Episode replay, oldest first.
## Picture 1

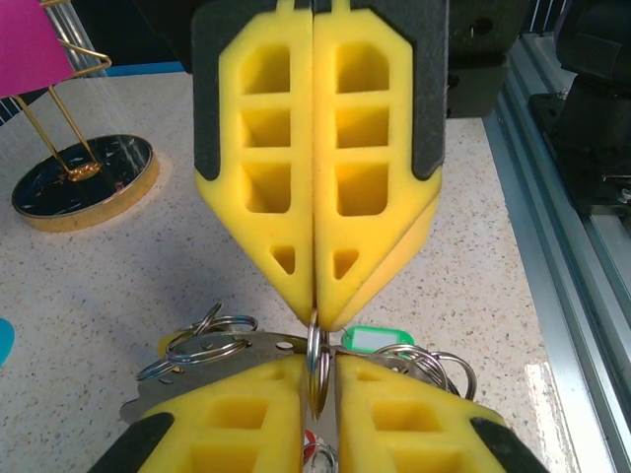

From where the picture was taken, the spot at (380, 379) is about 78 mm away.
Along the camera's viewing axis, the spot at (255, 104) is 77 mm out.
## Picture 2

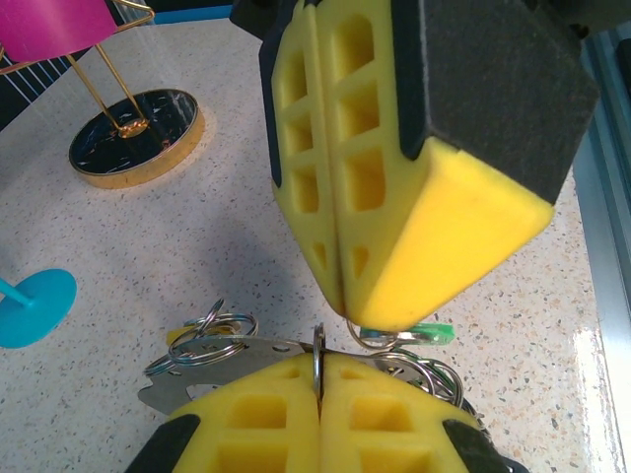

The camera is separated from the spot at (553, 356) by 228 mm.
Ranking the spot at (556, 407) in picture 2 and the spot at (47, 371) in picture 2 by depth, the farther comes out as the spot at (47, 371) in picture 2.
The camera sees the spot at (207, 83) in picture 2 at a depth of 506 mm.
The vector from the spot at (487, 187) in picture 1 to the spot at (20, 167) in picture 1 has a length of 566 mm.
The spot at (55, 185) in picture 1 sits 415 mm from the camera.
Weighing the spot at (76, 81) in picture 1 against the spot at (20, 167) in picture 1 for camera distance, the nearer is the spot at (20, 167) in picture 1.
